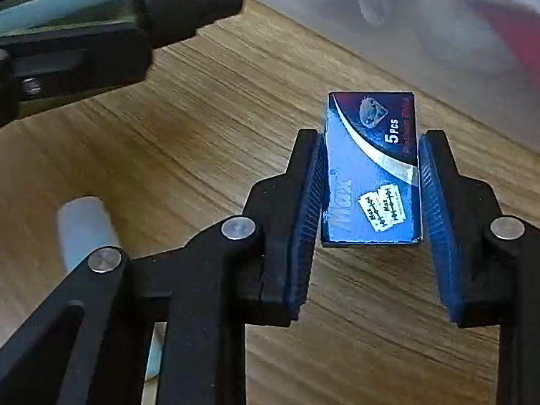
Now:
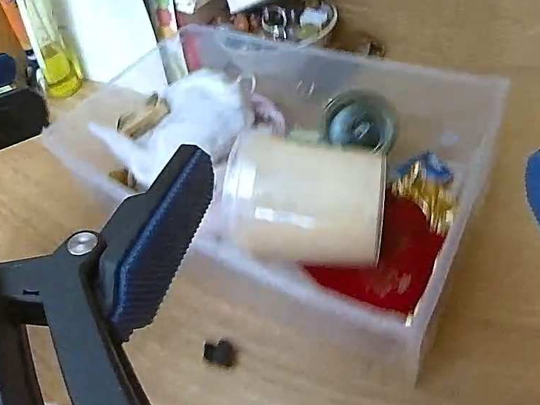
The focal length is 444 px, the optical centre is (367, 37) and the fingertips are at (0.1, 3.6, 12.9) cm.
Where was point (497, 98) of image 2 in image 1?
out of view
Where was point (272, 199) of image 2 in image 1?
out of view
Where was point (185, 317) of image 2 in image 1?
[300, 86]
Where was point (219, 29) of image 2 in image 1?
out of view
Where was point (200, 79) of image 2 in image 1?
out of view
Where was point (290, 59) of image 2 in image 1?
out of view
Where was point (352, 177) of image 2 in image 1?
out of view
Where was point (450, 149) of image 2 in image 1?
out of view
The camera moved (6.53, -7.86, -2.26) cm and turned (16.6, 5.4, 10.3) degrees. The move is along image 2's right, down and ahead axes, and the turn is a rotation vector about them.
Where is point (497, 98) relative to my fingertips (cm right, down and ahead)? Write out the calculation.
Same point in image 1: out of view, so can't triangulate
Depth: about 24.1 cm
Right of the camera: about 7.3 cm
Down from the camera: about 3.4 cm
Offset = (right, down, depth) - fingertips = (7.3, 3.4, 24.1) - (0.1, 3.6, 12.9) = (7.2, -0.2, 11.2) cm
Would closing now pinch that exact spot? no
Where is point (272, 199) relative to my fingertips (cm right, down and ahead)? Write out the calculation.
Same point in image 1: out of view, so can't triangulate
Depth: about 16.9 cm
Right of the camera: about -3.9 cm
Down from the camera: about 6.6 cm
Offset = (right, down, depth) - fingertips = (-3.9, 6.6, 16.9) - (0.1, 3.6, 12.9) = (-4.0, 3.0, 4.0) cm
Would closing now pinch that exact spot? no
